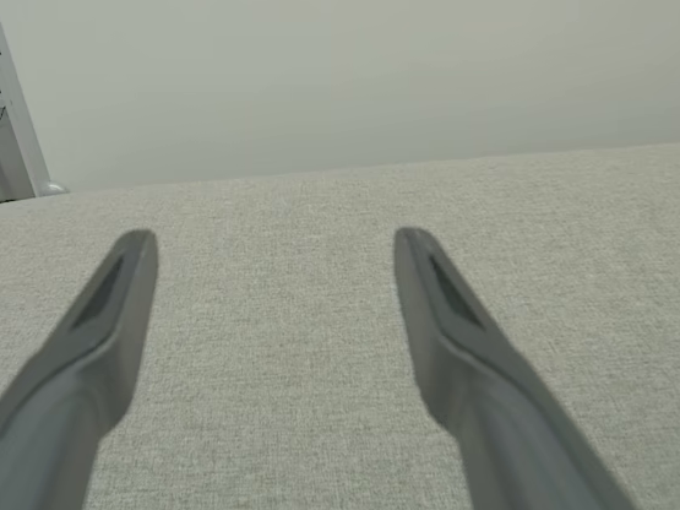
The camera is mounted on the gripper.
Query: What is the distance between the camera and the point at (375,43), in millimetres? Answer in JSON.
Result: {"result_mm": 668}
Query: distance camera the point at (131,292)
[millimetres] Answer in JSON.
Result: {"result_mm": 88}
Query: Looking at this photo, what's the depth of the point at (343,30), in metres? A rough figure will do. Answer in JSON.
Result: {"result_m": 0.66}
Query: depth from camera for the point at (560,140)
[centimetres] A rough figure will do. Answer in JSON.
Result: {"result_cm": 74}
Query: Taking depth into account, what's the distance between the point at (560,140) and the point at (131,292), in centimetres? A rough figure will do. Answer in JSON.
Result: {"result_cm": 72}
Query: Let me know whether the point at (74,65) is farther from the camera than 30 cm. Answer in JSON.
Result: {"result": true}
